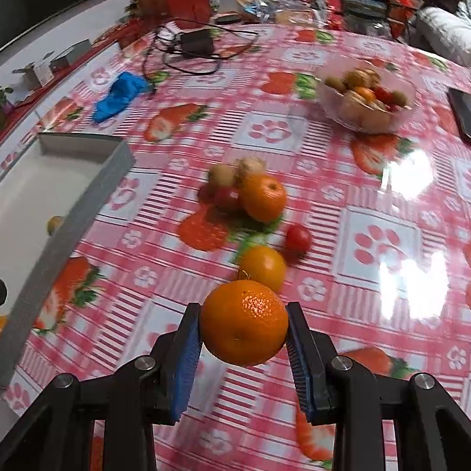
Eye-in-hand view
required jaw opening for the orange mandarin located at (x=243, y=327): 0.033 m
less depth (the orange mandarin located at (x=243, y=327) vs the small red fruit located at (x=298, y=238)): the orange mandarin
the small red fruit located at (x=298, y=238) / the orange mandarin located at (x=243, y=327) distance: 0.114 m
